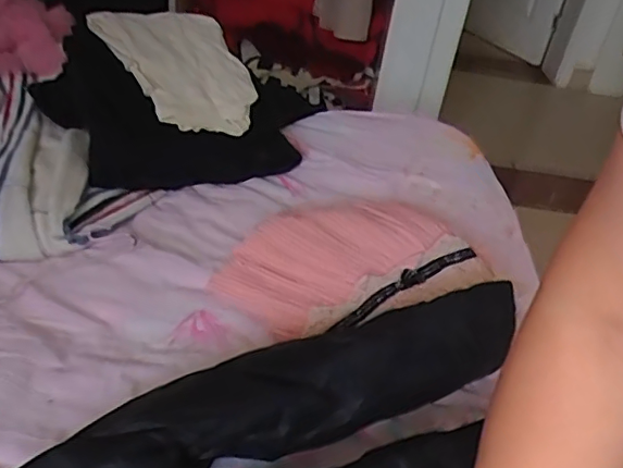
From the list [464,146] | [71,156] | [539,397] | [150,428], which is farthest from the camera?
[464,146]

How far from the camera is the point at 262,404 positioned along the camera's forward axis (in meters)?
0.494

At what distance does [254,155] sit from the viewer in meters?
0.947

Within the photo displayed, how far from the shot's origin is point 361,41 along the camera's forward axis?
2.031m

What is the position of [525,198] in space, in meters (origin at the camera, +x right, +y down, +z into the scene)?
(0.793, -0.131, 2.256)

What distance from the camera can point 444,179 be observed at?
1045 millimetres

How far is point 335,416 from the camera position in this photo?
0.539 m

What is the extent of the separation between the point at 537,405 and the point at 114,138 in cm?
72.2

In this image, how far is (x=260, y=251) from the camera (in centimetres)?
75.4

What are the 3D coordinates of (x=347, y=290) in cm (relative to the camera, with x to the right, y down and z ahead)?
(4.2, 6.5, 70.7)

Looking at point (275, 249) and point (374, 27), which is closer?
point (275, 249)

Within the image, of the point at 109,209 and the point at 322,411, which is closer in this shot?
the point at 322,411

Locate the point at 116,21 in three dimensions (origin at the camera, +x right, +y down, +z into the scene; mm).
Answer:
(-279, -305, 882)

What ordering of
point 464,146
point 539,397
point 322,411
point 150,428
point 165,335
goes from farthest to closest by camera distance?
point 464,146, point 165,335, point 322,411, point 150,428, point 539,397

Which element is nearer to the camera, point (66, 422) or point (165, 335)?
point (66, 422)

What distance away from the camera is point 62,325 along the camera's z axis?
66.9cm

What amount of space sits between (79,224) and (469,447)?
0.518m

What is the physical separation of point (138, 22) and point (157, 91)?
0.134 metres

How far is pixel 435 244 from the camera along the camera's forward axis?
0.774 m

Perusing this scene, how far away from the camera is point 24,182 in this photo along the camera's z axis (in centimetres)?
75.5

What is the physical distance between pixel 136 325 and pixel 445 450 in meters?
0.363

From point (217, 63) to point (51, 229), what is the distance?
380 millimetres

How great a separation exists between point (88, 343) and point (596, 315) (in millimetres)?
521
